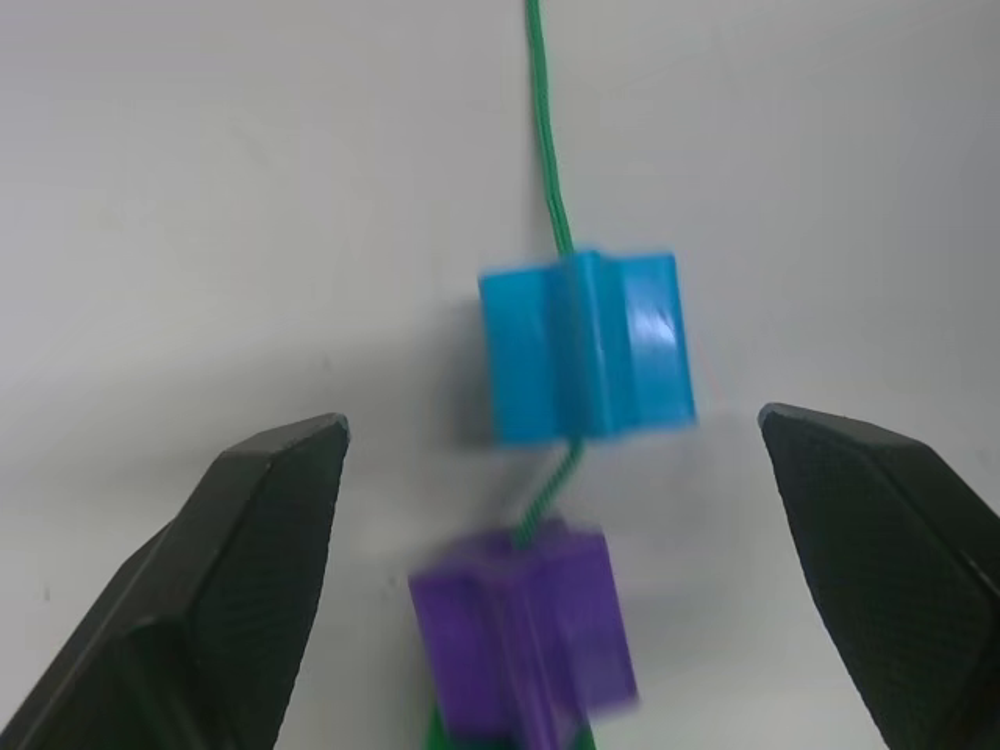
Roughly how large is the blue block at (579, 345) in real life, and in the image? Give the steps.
Actual size: about 3.0 cm
Opposite edges: (489, 356), (683, 334)
Apparent size = sqrt((683 - 489)^2 + (356 - 334)^2) = 195 px
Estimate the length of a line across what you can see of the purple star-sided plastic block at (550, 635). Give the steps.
Actual size: about 3.1 cm
Opposite edges: (431, 661), (620, 621)
Apparent size = sqrt((620 - 431)^2 + (661 - 621)^2) = 193 px
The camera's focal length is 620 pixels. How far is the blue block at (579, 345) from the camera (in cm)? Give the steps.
Distance from the camera = focal length * actual size / apparent size = 620 * 3.0 / 195 = 9.5 cm
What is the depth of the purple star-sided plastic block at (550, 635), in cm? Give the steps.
Distance from the camera = focal length * actual size / apparent size = 620 * 3.1 / 193 = 10.0 cm
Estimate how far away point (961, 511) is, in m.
0.064
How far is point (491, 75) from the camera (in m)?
0.119
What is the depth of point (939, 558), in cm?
6.1
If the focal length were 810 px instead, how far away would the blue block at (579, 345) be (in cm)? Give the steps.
Distance from the camera = focal length * actual size / apparent size = 810 * 3.0 / 195 = 12.5 cm
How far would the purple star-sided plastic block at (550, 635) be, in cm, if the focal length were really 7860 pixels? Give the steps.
Distance from the camera = focal length * actual size / apparent size = 7860 * 3.1 / 193 = 126.2 cm
